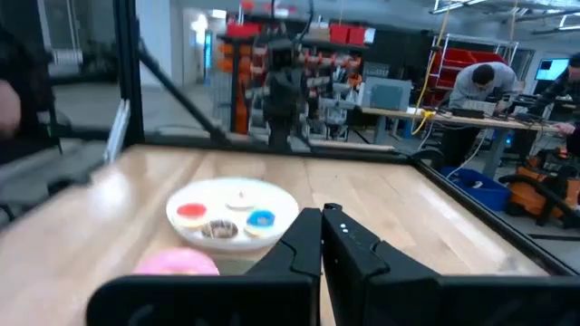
Please report the distance between the lens and the spot at (525, 260). I need it in cm. Just the number.
41.6
What is the depth value of the spot at (340, 47)? I need it in cm. Just the number.
216.0
Say which is nearer to the lens: the spot at (146, 254) or the spot at (439, 282).
spot at (439, 282)
I'd like the distance from the camera to the spot at (540, 123). I need it in cm. Just the number.
249.0
Distance of the spot at (135, 259) from the lens? I need it in cm. Just the number.
34.0
Measure the straight-line distance from the spot at (540, 123) to the spot at (497, 240). I need it in cm. Just the number.
274.9
Find the distance between the spot at (497, 240) and the camera. I need it in cm. Just the number.
46.3
Estimate how far the spot at (135, 259) lies from the spot at (525, 260) in the physical scene. I need it in cm. Just the number.
52.1
